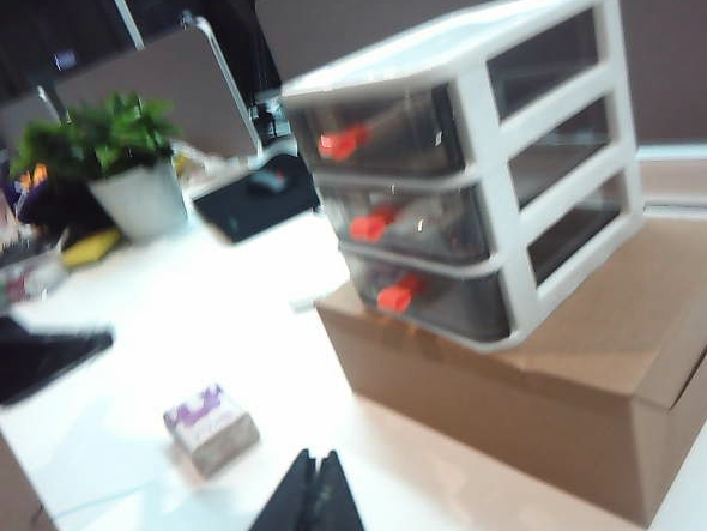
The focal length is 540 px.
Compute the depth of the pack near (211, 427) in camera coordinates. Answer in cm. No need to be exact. 42 centimetres.
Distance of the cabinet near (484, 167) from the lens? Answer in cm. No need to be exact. 26 centimetres.
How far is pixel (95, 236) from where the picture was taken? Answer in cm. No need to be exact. 108 centimetres.
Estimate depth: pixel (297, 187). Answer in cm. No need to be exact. 97 centimetres.
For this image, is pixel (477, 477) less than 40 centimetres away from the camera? Yes.
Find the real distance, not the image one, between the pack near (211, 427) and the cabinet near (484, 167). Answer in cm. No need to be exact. 29 centimetres.
